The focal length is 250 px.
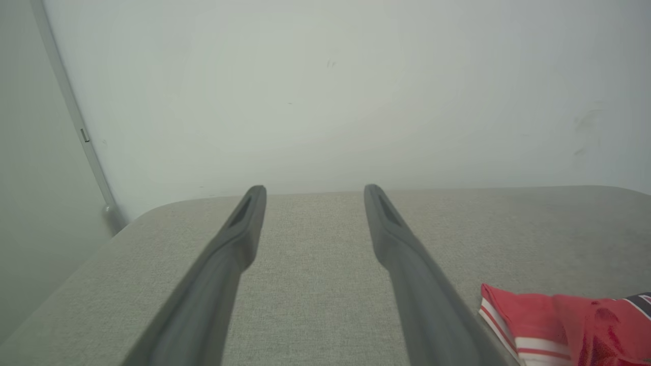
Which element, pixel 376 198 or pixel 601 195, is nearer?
pixel 376 198

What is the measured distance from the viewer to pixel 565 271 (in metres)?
0.293

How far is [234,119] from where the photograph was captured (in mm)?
645

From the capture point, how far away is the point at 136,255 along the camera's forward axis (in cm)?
35.0

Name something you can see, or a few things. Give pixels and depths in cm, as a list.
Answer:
- garment [554,326]: 21.8 cm

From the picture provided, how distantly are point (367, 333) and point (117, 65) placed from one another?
2.500ft

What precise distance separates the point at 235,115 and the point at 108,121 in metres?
0.341

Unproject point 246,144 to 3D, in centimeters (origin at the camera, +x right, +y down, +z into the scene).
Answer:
(-21.6, -8.0, 67.5)

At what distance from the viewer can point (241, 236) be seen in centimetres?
7.7

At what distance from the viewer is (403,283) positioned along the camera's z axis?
0.223 ft

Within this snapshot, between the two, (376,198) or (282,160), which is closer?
(376,198)

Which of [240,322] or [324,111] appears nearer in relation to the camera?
[240,322]

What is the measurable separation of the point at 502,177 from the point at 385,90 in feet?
1.504

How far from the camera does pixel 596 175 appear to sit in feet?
2.505

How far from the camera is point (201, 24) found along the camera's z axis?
1.818 feet

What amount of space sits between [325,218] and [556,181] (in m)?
0.798

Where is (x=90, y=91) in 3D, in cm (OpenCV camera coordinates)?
(-59.4, -20.7, 60.0)

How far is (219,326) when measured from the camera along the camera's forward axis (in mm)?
62
